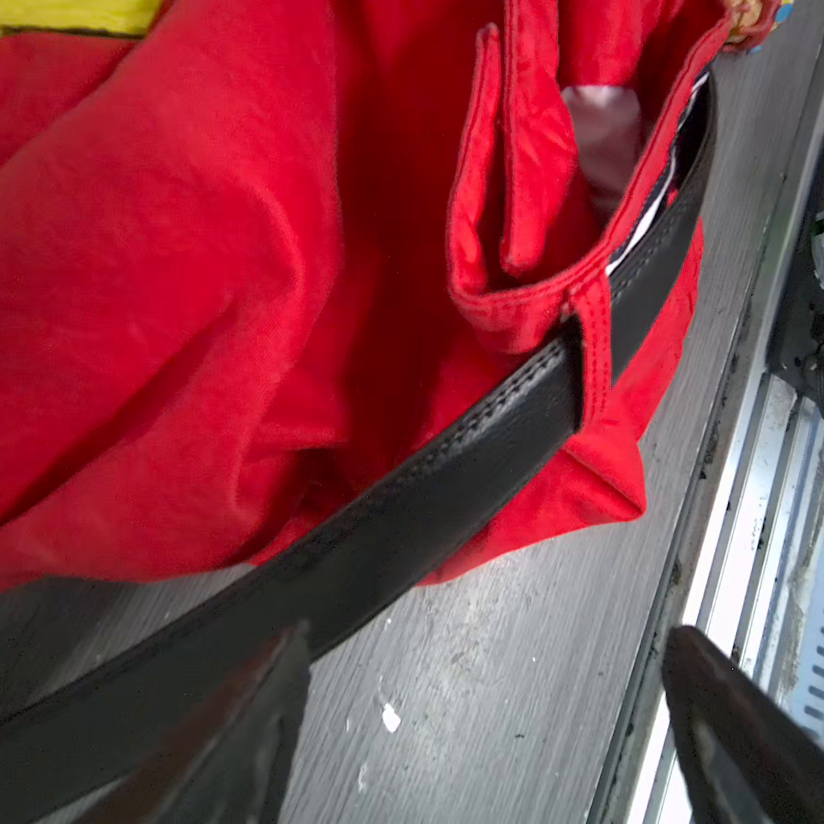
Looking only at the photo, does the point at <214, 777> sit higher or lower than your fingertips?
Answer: The point at <214, 777> is lower in the photo.
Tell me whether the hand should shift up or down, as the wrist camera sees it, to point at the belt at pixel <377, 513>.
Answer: Up in the wrist-cam view.
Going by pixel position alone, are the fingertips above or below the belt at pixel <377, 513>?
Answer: The fingertips appear below the belt at pixel <377, 513> in the photo.
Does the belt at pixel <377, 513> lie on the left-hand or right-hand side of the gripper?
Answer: Left, I think.
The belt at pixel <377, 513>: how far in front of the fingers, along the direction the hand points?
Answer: Around 0.019 m to go.
